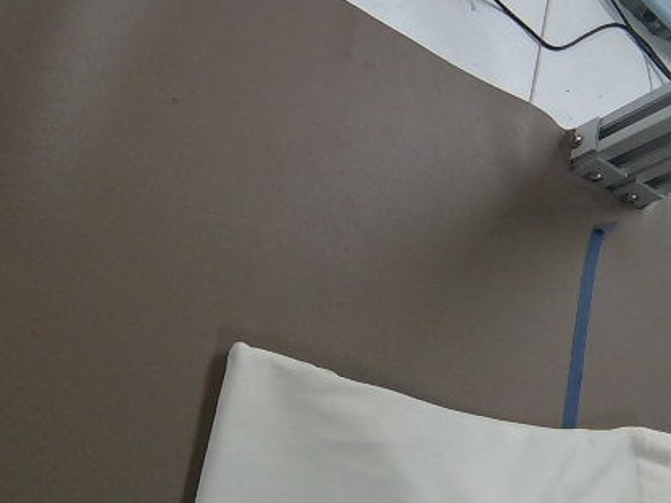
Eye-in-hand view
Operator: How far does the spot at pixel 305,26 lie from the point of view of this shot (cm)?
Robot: about 42.6 cm
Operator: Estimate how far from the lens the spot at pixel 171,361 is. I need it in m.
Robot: about 0.340 m
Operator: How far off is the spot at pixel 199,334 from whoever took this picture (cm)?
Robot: about 34.9 cm
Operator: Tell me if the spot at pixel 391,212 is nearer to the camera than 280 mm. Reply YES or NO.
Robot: NO
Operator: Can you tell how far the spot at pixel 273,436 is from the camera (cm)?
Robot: about 35.2 cm
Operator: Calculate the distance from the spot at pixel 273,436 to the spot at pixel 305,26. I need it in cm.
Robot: about 22.8 cm
